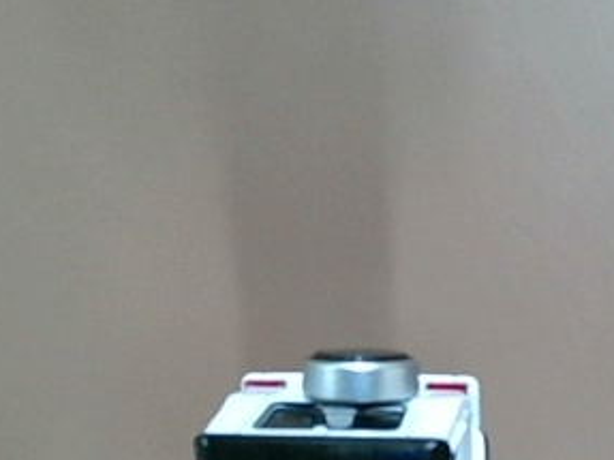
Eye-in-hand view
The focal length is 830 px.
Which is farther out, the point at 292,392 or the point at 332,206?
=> The point at 332,206.
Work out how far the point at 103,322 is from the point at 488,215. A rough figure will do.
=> 153 millimetres.
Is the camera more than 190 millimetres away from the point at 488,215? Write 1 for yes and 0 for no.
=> 1
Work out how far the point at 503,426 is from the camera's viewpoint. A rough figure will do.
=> 299 millimetres.
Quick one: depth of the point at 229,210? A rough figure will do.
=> 319 millimetres.
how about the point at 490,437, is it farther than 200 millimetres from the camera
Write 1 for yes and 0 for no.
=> 1
